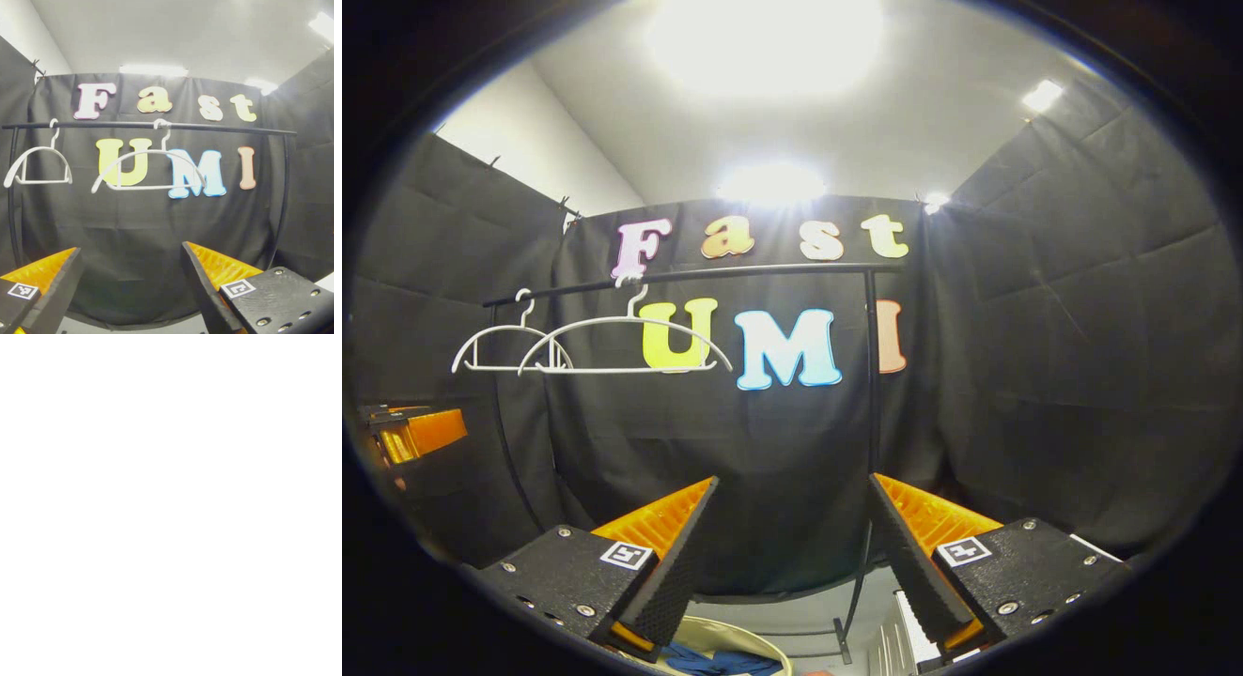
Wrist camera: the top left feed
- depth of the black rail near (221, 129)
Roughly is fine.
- 54 centimetres
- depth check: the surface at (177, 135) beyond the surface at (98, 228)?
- yes
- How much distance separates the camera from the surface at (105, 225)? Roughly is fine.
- 91 centimetres
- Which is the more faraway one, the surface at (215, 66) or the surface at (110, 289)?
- the surface at (215, 66)
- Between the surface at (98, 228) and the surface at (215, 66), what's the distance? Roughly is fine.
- 298 centimetres
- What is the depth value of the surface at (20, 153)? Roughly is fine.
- 95 centimetres
